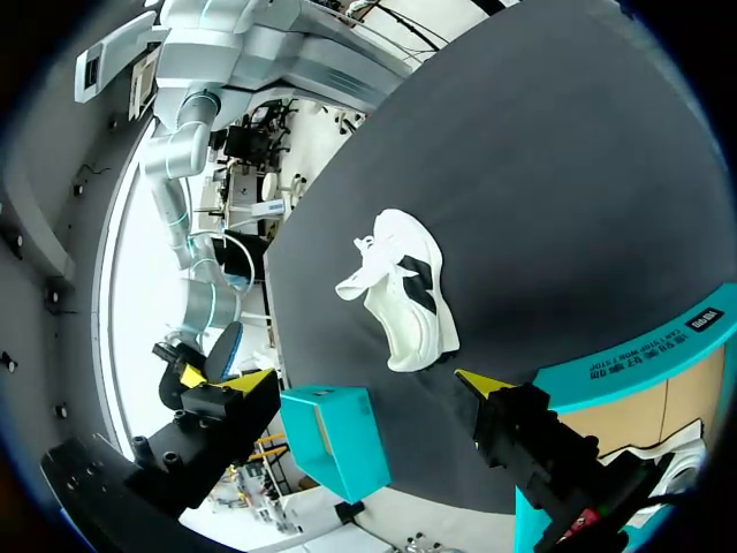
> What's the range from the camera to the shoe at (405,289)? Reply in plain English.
About 362mm from the camera.
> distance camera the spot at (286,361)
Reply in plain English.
About 997mm.
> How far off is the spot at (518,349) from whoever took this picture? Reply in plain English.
The camera is 300mm from the spot at (518,349).
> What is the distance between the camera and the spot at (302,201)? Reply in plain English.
It's 838mm away.
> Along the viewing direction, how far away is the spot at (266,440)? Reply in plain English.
Approximately 1969mm.
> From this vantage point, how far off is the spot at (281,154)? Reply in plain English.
Looks like 3242mm.
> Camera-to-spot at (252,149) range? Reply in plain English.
The spot at (252,149) sits about 2779mm away.
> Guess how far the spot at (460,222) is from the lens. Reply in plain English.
About 376mm from the camera.
